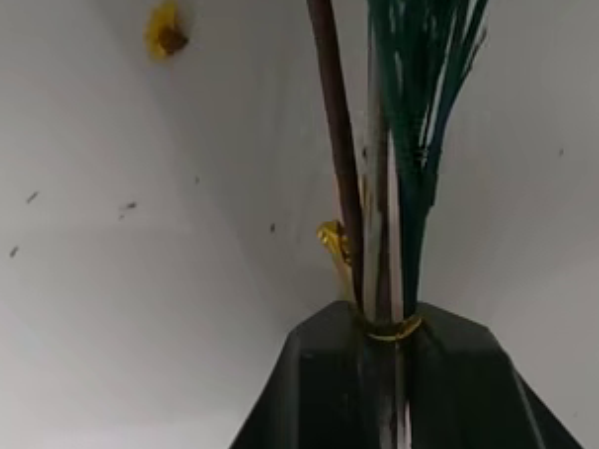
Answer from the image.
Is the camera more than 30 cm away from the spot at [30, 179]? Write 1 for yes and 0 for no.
0

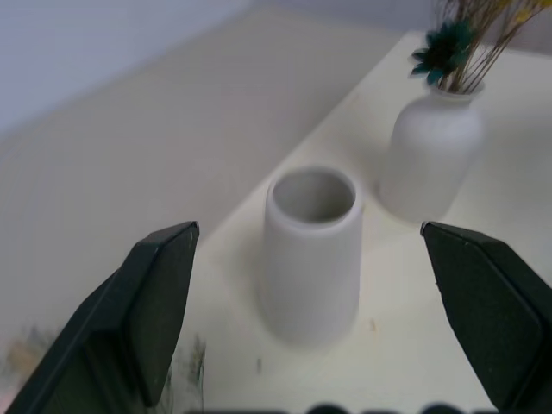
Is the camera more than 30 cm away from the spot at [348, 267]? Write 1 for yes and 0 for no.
0

